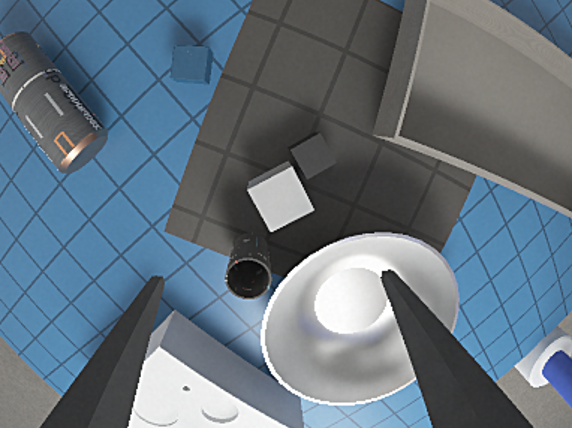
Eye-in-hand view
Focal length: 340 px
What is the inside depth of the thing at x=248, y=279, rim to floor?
5.4 cm
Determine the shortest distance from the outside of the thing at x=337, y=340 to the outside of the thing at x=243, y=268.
0.7 cm
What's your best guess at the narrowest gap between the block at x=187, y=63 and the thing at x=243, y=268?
13.0 cm
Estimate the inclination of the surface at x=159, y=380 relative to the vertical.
90°
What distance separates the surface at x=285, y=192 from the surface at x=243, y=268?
8.4 cm
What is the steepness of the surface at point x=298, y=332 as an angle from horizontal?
42°
